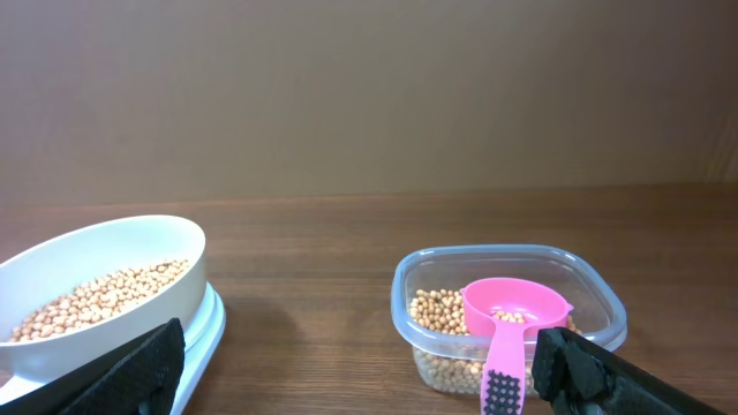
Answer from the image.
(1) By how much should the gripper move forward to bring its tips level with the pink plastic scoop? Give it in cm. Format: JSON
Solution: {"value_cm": 17.8}
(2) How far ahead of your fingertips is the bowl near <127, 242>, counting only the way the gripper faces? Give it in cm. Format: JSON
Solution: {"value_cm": 24.5}
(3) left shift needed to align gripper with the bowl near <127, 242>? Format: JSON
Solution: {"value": true}
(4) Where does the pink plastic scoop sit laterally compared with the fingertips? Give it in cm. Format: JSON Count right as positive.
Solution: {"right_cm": 12.1}
